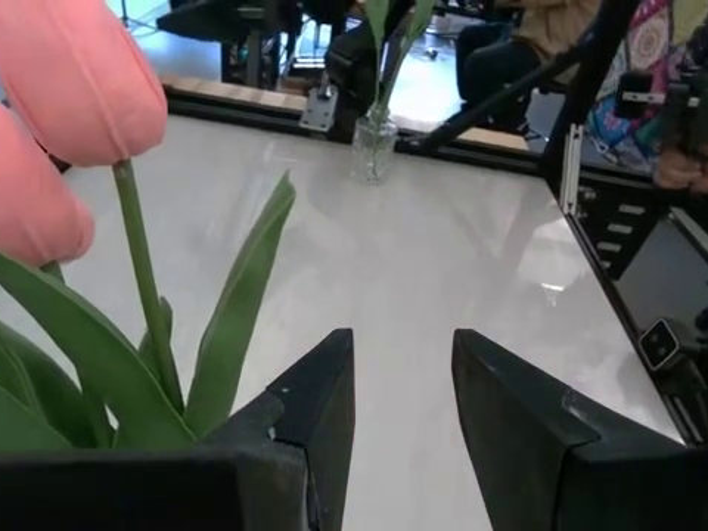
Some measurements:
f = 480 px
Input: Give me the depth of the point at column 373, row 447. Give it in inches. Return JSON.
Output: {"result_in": 15.3}
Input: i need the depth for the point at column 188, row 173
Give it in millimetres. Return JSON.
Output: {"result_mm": 666}
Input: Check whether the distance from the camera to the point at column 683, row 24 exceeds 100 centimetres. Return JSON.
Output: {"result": true}
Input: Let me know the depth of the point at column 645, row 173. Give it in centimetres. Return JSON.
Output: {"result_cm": 88.1}
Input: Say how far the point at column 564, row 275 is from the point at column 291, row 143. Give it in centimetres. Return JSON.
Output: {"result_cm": 46.3}
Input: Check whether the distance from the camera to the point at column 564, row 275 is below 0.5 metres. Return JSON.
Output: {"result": false}
